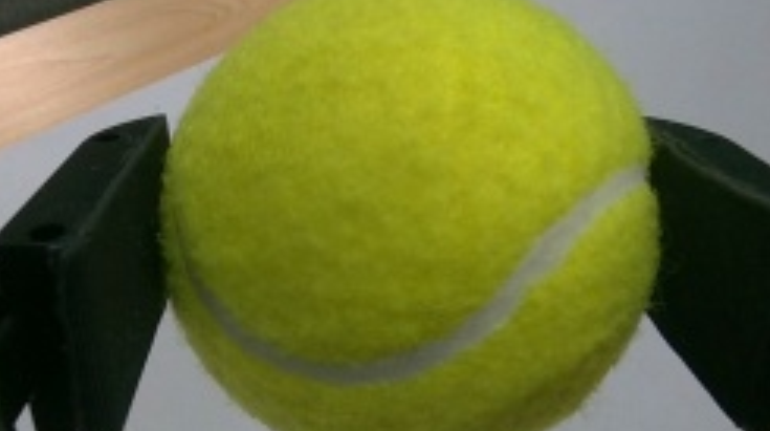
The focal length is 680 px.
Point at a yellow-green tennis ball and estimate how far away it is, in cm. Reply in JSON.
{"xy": [407, 202], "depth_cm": 6.1}
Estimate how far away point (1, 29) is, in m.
1.339
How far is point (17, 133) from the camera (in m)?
0.346
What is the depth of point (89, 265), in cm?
7.4
